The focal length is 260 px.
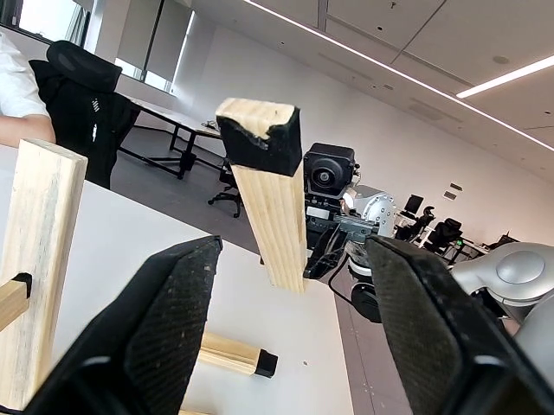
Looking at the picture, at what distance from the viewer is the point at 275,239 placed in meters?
0.15

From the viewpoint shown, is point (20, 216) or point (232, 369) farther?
point (232, 369)

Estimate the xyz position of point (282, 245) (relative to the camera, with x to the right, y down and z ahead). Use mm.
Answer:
(-2, 13, 159)

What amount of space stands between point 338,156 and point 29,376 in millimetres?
308

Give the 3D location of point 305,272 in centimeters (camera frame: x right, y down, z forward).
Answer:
(1.5, 3.6, 19.2)

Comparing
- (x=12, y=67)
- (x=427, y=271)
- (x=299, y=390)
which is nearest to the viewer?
(x=427, y=271)

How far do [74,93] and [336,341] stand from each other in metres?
1.25

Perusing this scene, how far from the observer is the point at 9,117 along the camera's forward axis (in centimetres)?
67.8

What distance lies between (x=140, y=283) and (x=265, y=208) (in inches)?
3.06

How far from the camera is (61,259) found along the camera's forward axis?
0.626 feet

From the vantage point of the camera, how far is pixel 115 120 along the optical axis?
1082 millimetres

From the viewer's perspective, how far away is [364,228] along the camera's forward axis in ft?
0.87

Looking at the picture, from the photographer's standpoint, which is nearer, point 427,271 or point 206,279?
point 427,271

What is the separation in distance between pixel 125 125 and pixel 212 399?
3.930 ft

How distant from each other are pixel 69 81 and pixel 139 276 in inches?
52.21

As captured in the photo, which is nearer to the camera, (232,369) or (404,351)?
(404,351)

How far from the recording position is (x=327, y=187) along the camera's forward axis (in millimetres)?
241

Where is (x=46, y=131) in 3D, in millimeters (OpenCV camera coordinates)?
(-670, -259, 731)

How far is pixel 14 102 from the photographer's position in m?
0.70

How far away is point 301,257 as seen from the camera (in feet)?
0.57

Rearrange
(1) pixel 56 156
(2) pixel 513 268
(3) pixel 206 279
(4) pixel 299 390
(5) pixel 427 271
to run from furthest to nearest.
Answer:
(4) pixel 299 390, (2) pixel 513 268, (1) pixel 56 156, (3) pixel 206 279, (5) pixel 427 271

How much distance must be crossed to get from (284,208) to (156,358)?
86 millimetres

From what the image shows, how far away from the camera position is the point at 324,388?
40.1cm
